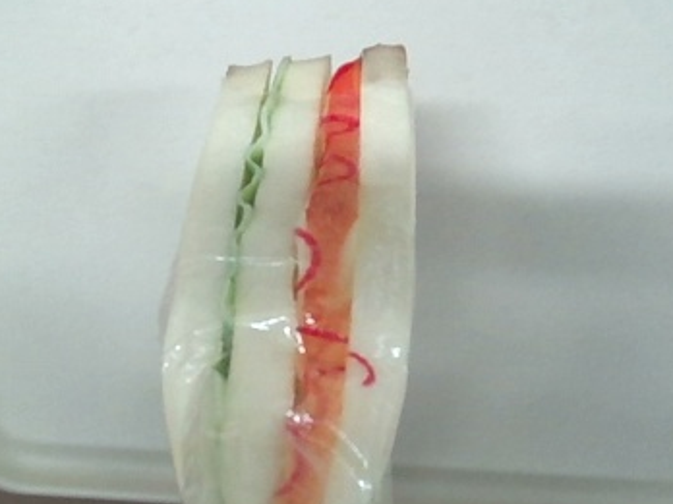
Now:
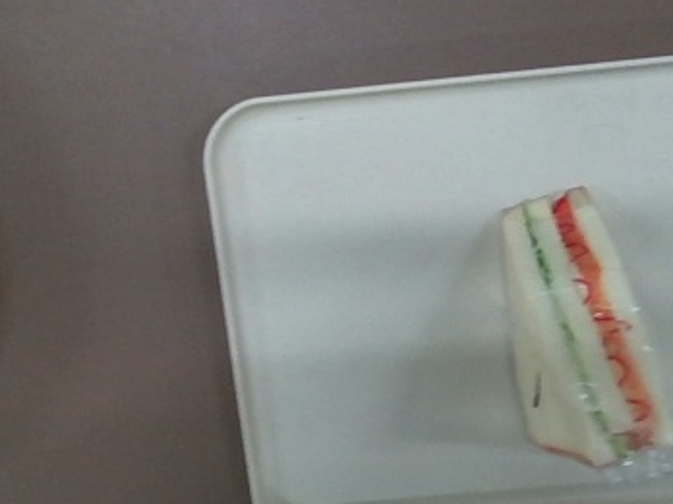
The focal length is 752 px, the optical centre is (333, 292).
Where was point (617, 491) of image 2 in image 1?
[474, 485]
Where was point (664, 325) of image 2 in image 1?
[578, 251]
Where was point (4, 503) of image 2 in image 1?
out of view
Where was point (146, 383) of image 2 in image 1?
out of view
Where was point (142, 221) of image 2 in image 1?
out of view
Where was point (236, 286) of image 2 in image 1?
out of view
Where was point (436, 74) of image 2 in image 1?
out of view
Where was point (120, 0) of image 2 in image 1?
out of view
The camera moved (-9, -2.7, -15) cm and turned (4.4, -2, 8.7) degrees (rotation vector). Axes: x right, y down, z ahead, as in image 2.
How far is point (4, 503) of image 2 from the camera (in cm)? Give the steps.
Match in image 1: out of view, so can't triangulate
Depth: about 47.1 cm
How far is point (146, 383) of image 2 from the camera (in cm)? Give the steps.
Match in image 1: out of view, so can't triangulate
Depth: about 44.8 cm
